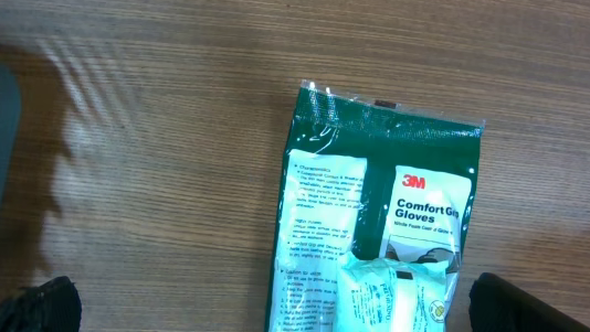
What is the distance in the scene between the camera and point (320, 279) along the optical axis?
22.8 cm

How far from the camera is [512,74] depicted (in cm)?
27.6

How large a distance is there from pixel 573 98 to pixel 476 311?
27.9 cm

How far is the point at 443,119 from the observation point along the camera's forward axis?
247 mm

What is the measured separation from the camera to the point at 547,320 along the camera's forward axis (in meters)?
0.07

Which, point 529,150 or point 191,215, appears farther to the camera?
point 529,150

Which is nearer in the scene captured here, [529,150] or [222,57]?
[222,57]

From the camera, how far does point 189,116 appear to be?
23.9cm

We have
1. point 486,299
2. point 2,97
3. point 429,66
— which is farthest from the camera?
point 429,66

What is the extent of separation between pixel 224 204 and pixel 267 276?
0.06 metres

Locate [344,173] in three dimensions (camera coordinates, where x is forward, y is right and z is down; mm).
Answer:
(234, 32, 5)

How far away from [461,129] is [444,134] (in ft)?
0.04

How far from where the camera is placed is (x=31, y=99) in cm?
22.5

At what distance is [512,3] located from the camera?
0.917ft

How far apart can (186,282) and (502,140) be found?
249 mm

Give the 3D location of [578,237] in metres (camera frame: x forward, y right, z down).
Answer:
(0.276, 0.216, 0.055)

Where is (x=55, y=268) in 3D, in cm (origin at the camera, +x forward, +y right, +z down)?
(22.1, -15.2, 6.5)

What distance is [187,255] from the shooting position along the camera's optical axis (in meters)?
0.23

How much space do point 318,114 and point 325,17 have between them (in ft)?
0.26

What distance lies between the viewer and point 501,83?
27.4 cm

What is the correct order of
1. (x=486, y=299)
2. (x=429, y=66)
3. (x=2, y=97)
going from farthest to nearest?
(x=429, y=66) → (x=2, y=97) → (x=486, y=299)

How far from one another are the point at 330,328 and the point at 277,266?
0.171 ft

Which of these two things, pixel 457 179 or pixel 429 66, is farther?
pixel 429 66
